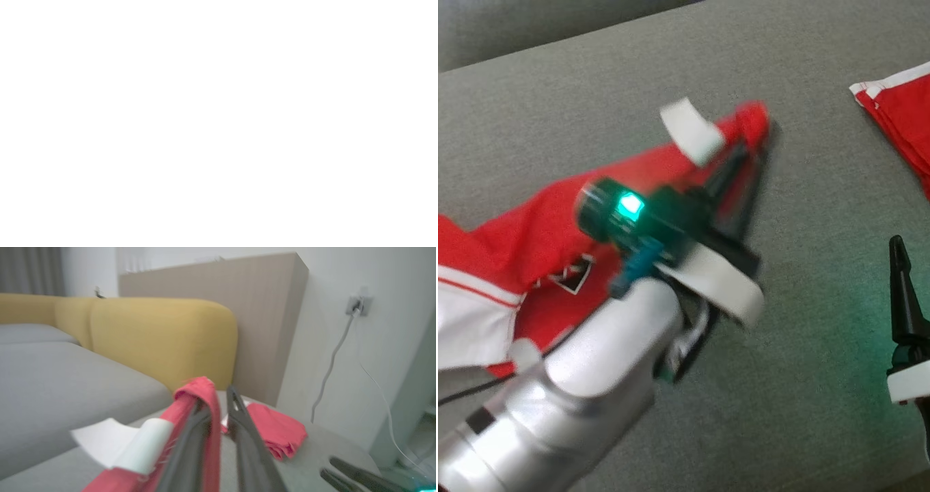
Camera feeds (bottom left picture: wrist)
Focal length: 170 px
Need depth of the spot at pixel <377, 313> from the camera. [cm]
68 cm
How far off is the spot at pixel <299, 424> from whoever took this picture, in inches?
15 in
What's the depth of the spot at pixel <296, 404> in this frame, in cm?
97 cm
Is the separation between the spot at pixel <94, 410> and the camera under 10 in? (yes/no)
no
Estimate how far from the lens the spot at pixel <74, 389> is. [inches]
20 in
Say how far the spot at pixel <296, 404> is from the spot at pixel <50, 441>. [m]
1.04 m
